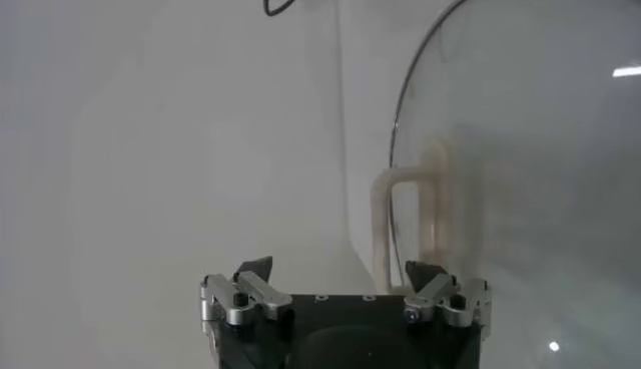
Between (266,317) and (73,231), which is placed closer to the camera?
(266,317)

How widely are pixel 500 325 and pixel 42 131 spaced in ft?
2.122

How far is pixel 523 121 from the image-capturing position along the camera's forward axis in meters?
0.173

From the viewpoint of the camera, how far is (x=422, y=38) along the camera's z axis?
26.8 cm

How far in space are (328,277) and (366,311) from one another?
48.3 cm

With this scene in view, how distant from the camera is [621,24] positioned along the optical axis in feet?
0.404

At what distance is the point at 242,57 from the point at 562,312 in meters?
0.520

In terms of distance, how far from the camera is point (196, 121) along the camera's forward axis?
1.765 feet

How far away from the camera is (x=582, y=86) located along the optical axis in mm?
139

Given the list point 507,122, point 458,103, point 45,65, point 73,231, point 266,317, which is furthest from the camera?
point 73,231

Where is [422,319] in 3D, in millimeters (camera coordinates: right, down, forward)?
(44, 59, 146)

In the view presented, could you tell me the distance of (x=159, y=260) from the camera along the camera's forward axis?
22.44 inches

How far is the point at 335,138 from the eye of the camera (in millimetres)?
579

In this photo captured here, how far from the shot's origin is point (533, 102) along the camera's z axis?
165 mm

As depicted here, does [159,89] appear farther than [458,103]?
Yes

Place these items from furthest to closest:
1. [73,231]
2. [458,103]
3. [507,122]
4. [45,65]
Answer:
[73,231] → [45,65] → [458,103] → [507,122]

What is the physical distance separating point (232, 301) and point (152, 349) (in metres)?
0.576

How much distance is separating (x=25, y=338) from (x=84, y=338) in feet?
0.300

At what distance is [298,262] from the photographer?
2.002 feet

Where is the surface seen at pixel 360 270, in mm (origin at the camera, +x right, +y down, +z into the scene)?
(72, 161, 633)

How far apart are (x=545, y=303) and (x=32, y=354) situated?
772 millimetres

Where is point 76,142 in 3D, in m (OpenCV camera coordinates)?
(-0.389, -0.068, 0.516)

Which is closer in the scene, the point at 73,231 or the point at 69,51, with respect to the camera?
the point at 69,51
